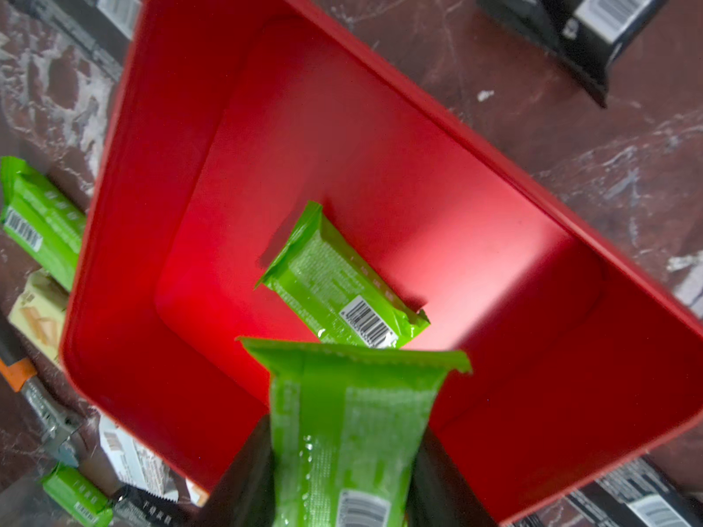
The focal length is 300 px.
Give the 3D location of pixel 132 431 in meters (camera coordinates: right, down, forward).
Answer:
(-0.109, 0.077, 0.142)

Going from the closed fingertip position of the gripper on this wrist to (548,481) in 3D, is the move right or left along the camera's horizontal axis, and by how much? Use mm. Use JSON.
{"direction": "right", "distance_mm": 71}

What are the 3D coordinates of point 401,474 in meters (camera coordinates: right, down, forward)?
(0.012, 0.049, 0.075)

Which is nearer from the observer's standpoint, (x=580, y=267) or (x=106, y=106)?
(x=580, y=267)

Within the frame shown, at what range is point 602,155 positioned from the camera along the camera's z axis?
0.118m

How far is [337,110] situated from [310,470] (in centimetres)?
12.2

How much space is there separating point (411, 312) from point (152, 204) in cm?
13.1

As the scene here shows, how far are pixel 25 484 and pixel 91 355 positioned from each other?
36.3 cm

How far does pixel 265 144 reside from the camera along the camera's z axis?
13.8 centimetres

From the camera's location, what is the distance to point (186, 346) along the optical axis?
191 millimetres

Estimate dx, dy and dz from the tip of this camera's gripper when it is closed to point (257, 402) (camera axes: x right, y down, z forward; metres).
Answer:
(-0.059, 0.036, 0.098)

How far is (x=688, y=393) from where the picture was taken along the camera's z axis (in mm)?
88

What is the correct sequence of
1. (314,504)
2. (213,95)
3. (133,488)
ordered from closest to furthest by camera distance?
(314,504) < (213,95) < (133,488)

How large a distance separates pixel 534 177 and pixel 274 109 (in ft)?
0.376

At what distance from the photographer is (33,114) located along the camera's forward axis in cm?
16.2

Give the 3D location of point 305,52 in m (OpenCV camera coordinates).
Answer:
(-0.019, -0.082, 0.122)

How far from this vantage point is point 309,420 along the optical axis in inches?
2.75

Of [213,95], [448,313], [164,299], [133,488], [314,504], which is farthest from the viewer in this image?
[133,488]

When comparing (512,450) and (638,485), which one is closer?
(512,450)

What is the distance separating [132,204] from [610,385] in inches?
7.65

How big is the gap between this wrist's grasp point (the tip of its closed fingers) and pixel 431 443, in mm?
30

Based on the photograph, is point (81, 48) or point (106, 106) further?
point (106, 106)

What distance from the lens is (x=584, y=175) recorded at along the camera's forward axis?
0.398ft

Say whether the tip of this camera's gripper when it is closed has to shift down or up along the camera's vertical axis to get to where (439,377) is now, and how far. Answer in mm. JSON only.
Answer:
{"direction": "up", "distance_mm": 26}

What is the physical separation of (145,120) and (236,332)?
0.390 ft

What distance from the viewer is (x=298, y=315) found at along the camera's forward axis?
0.156 metres

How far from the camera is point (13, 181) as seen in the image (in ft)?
0.541
